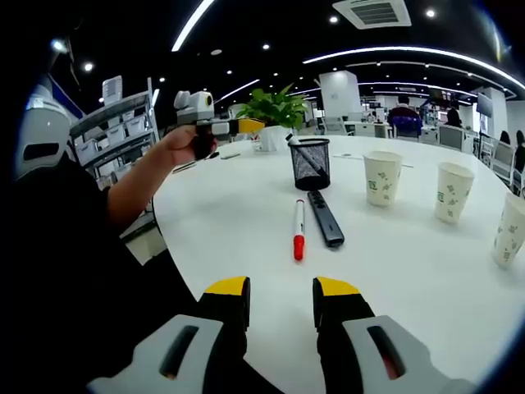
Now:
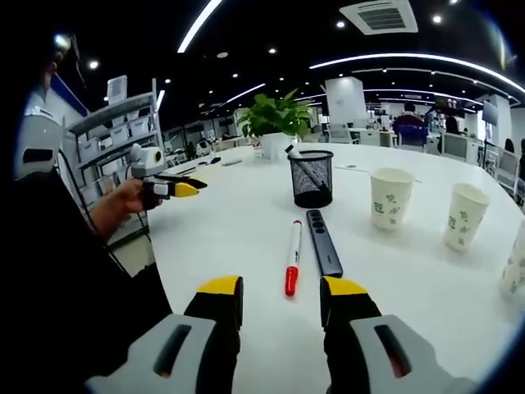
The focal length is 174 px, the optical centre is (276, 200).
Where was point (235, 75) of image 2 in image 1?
[228, 72]
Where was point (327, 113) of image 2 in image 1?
[322, 107]
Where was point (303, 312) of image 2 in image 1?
[311, 273]
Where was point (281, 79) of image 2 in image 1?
[275, 74]
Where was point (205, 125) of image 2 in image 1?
hidden
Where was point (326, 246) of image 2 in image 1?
[328, 217]
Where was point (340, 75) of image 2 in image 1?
[334, 69]
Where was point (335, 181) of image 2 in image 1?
[332, 167]
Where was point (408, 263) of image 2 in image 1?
[403, 232]
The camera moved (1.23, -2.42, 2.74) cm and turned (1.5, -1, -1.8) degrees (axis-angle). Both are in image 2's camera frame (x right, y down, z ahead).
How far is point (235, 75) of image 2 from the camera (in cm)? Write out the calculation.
Same point in image 1: (228, 72)
Lens distortion: too large to triangulate
Depth by eye ≈ 383.1 cm
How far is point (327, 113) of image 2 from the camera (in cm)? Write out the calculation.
Same point in image 1: (322, 107)
Lens distortion: too large to triangulate
Depth by eye ≈ 493.6 cm
